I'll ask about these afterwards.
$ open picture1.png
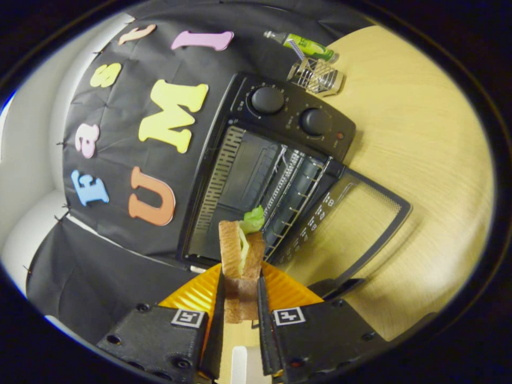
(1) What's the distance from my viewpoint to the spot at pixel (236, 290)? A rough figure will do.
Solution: 0.11 meters.
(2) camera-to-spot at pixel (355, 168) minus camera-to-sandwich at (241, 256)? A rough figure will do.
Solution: 0.08 meters.
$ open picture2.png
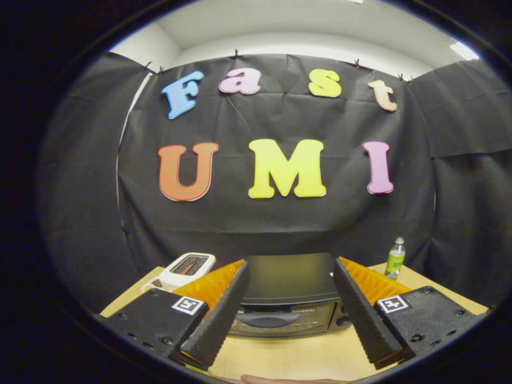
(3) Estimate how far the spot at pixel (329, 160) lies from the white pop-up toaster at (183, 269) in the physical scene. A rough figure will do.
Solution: 0.77 meters.
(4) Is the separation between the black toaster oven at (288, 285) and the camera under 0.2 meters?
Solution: No.
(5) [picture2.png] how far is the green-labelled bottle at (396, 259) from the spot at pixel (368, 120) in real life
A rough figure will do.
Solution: 0.82 meters.
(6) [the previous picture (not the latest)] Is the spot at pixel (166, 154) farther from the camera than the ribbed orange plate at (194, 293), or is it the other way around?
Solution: The spot at pixel (166, 154).
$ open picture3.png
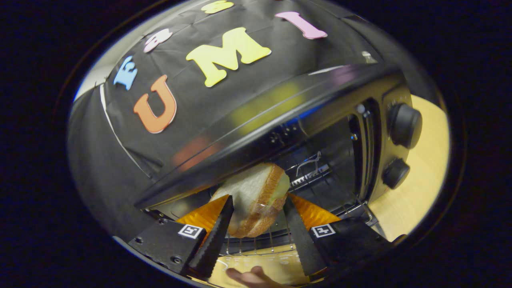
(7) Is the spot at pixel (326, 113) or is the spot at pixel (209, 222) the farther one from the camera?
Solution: The spot at pixel (209, 222).
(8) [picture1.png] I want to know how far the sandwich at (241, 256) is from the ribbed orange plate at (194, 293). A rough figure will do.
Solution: 0.05 meters.
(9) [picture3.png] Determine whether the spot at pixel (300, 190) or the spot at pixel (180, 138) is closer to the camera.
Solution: The spot at pixel (300, 190).
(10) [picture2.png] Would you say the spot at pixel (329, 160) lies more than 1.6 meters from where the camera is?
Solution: No.
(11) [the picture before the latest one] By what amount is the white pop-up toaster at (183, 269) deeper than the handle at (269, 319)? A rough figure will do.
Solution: 0.21 meters.
